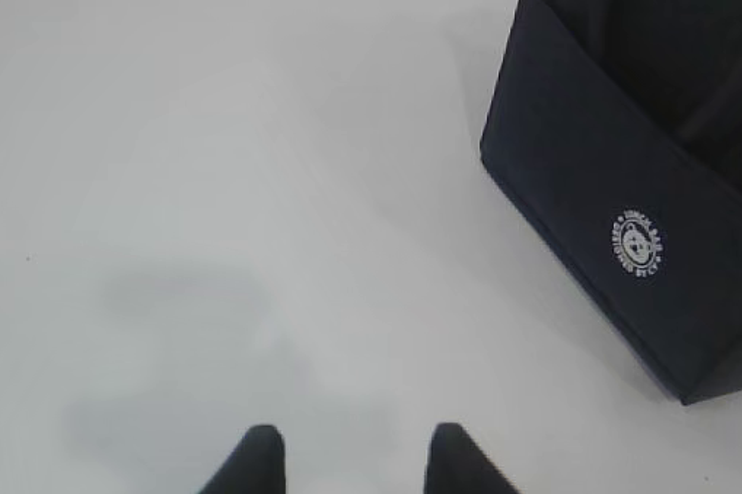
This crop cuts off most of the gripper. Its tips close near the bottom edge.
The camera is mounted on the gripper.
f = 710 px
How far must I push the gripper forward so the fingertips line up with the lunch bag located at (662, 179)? In the gripper's forward direction, the gap from the tips to the lunch bag located at (662, 179) measures 0.201 m.
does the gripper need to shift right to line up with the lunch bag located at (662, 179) yep
